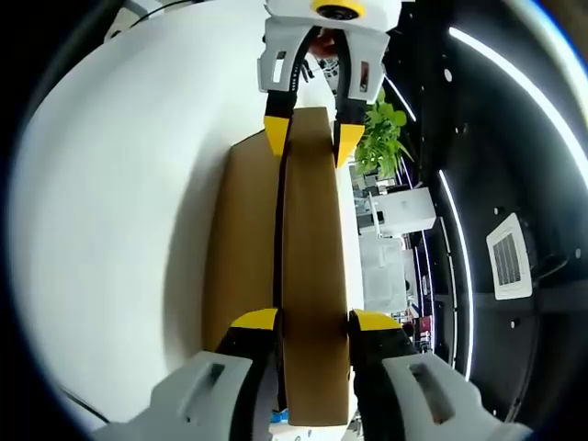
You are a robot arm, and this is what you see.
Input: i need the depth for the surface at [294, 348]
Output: 10.0 centimetres.
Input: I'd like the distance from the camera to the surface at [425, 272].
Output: 480.8 centimetres.
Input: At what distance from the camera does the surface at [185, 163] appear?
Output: 17.3 centimetres.
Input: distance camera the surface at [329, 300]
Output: 11.0 centimetres.
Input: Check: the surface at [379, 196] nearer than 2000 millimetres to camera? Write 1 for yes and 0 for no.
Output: 0
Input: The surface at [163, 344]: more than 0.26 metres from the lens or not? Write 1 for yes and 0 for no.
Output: 0
